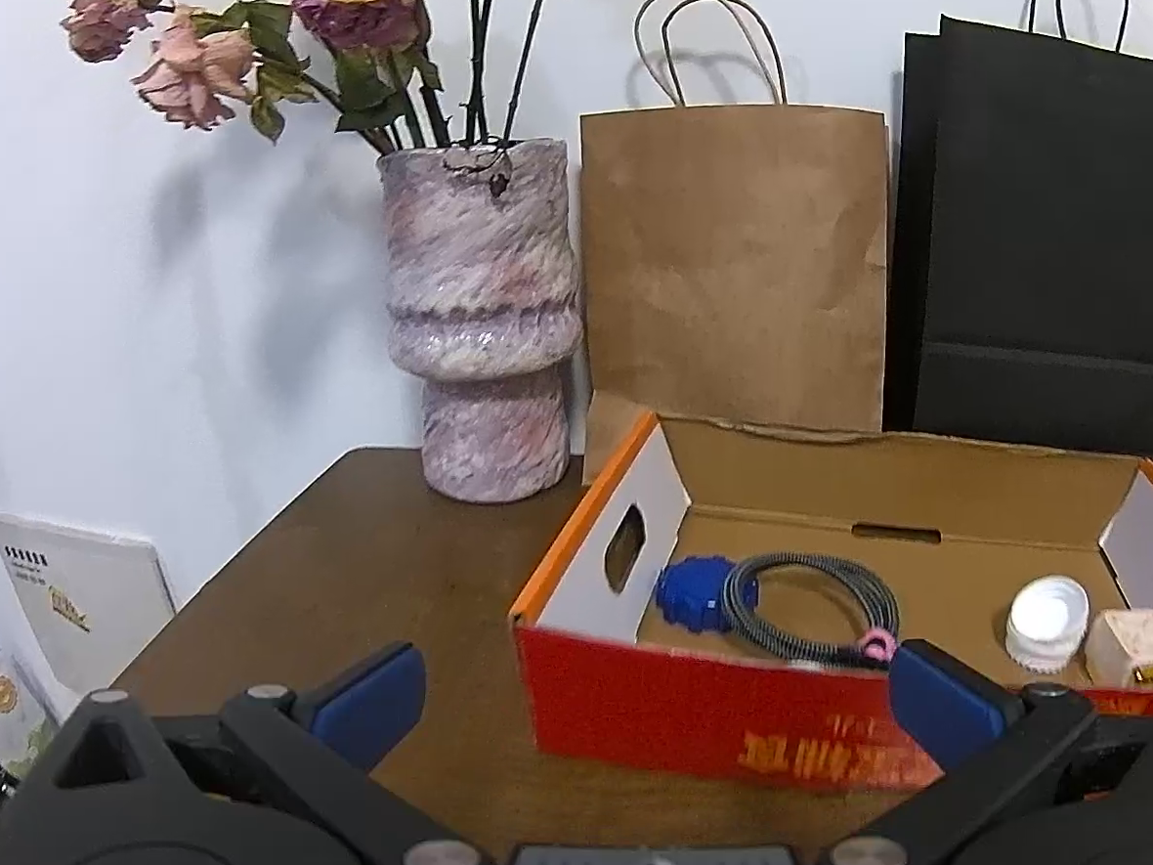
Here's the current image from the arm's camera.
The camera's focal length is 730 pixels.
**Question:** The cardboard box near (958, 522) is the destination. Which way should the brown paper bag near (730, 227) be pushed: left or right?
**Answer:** right

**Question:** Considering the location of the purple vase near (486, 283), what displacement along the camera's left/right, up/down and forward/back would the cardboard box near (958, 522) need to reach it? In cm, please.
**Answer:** left: 30.1 cm; up: 14.8 cm; back: 2.3 cm

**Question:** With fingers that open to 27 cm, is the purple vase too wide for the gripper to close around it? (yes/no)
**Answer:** no

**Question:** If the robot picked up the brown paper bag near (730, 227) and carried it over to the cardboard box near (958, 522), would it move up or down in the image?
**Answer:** down

